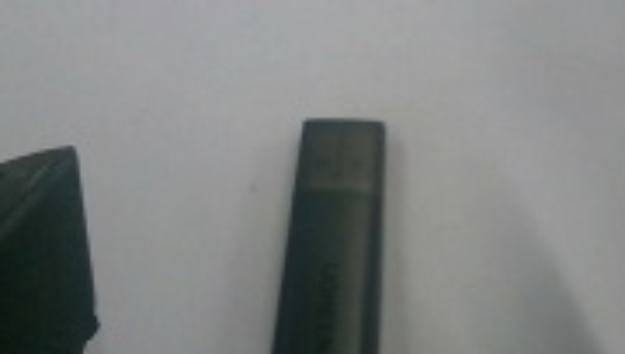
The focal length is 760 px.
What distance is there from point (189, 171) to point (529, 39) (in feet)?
0.24

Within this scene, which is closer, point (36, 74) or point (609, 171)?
point (609, 171)

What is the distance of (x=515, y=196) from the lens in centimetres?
13.9

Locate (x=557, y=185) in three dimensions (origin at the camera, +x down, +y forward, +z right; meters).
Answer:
(0.002, 0.139, 0.045)

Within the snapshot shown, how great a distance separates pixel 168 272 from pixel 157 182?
0.02m

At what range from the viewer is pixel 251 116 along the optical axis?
0.501ft

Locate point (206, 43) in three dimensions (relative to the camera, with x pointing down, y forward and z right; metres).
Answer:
(-0.028, 0.162, -0.022)

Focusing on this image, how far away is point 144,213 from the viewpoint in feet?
0.48

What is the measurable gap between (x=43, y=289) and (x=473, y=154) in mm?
86

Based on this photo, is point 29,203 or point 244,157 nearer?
point 29,203

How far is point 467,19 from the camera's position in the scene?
0.518 feet

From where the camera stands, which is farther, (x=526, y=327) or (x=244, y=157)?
(x=244, y=157)

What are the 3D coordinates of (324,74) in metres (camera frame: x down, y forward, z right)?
(-0.021, 0.155, 0.003)

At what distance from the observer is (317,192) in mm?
134

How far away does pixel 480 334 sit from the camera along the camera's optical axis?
0.418 feet

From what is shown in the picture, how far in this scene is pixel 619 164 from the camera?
0.456 ft

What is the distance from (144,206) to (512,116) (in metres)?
0.07

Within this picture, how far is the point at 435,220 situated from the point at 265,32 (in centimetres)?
5.6

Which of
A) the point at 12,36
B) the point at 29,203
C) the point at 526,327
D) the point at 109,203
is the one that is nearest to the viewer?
the point at 29,203

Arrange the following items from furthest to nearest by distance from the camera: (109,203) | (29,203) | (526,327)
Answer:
(109,203) → (526,327) → (29,203)

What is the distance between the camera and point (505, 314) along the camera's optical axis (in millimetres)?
129

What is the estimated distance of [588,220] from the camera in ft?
0.44
